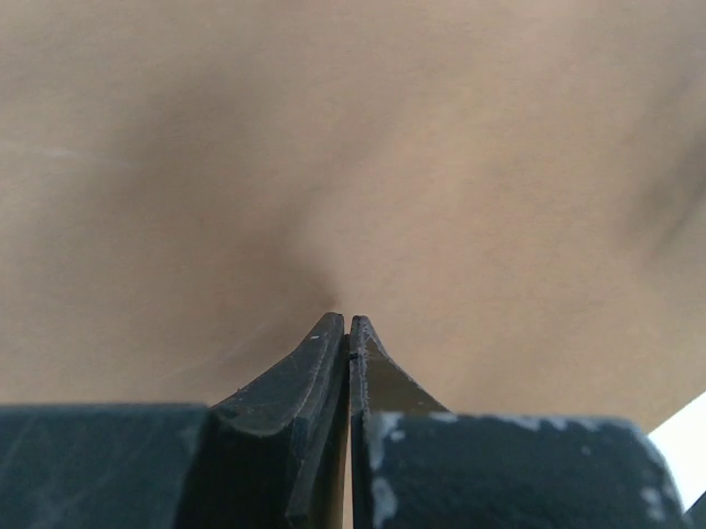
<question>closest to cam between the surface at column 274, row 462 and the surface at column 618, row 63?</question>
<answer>surface at column 274, row 462</answer>
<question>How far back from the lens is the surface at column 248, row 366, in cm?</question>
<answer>17</answer>
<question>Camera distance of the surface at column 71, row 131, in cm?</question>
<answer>13</answer>
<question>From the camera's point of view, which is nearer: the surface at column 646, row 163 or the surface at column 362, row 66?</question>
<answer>surface at column 362, row 66</answer>
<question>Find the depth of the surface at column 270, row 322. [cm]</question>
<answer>16</answer>
